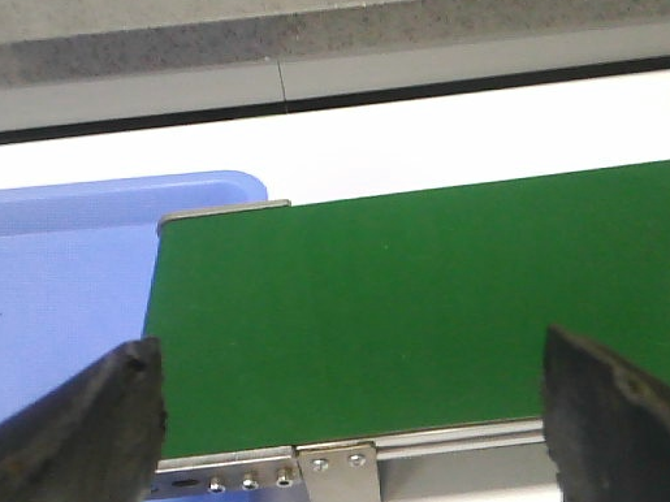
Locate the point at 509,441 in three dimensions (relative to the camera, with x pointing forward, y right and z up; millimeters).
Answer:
(270, 73, -80)

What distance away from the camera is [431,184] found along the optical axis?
46.3 centimetres

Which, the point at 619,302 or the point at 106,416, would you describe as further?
the point at 619,302

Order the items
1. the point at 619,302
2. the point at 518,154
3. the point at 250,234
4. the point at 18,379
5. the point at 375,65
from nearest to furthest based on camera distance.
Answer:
the point at 619,302, the point at 250,234, the point at 18,379, the point at 518,154, the point at 375,65

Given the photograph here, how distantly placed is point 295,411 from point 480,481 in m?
0.108

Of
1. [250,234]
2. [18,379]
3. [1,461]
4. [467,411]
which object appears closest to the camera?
[1,461]

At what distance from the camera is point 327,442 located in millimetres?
271

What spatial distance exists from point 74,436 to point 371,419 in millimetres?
205

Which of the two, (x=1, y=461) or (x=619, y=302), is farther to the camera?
(x=619, y=302)

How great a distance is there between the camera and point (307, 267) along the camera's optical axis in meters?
0.339

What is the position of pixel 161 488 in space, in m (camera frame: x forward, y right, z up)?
(0.278, -0.073, -0.101)

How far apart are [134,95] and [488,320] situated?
36.5 cm

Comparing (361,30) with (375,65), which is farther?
(375,65)

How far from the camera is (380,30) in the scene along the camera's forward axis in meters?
0.487

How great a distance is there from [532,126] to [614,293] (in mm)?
218

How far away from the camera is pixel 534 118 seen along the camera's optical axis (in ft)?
1.634

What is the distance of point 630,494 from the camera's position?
0.296ft

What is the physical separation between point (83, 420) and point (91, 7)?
0.493 m

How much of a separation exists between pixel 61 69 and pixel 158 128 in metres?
0.087

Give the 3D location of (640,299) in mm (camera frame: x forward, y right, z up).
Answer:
(306, 147, -23)

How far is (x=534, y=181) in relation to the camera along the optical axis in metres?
0.364

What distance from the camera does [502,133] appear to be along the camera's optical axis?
492 millimetres

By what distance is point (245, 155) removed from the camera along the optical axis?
20.02 inches
